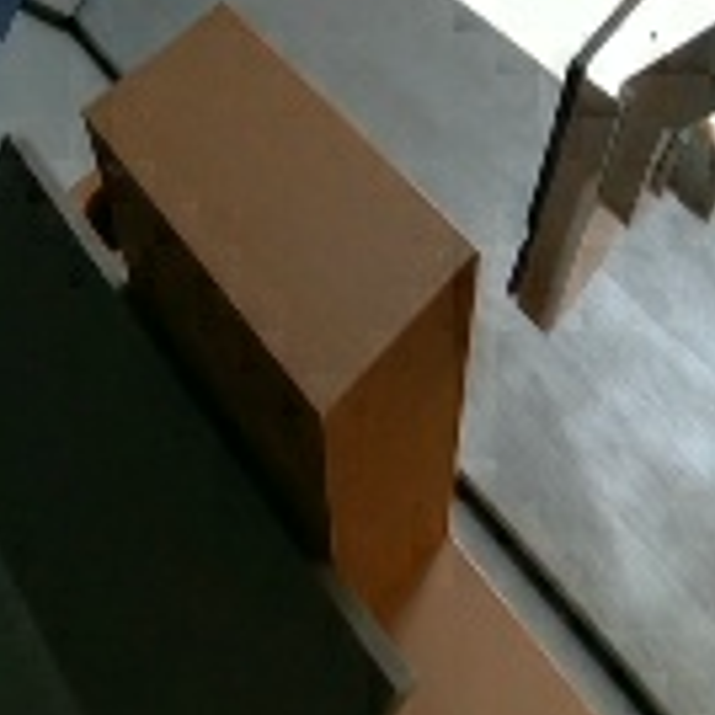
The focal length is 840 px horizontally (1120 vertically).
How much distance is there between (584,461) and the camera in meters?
0.374

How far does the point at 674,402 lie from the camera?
39.0 cm

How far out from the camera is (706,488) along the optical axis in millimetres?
371

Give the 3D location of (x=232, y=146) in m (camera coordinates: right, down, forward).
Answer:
(-0.020, -0.025, 0.128)

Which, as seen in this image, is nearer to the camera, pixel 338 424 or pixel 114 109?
pixel 338 424

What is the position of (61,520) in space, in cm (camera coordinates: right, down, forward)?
(-5.6, 2.3, 15.9)

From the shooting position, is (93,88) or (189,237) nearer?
(189,237)

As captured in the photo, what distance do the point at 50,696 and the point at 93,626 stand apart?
1.2 cm

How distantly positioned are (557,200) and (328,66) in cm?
39.4

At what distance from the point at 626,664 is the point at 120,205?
0.265m

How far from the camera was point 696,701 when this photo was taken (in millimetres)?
330

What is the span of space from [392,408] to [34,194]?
0.089 meters

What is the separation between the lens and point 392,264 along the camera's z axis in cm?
11.8

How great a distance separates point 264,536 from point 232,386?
19mm

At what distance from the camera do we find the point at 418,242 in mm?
119

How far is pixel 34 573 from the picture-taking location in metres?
0.162

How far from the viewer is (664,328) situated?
0.408 meters

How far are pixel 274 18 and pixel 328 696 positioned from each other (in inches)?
16.78

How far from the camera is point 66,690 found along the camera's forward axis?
0.507 feet

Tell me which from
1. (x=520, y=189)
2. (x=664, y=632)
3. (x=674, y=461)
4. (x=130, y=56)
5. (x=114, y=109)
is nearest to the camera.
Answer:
(x=114, y=109)

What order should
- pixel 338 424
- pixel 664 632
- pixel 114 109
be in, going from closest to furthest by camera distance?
pixel 338 424 < pixel 114 109 < pixel 664 632

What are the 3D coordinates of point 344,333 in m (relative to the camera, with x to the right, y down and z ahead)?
(-0.002, -0.003, 0.113)

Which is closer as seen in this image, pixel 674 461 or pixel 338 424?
pixel 338 424
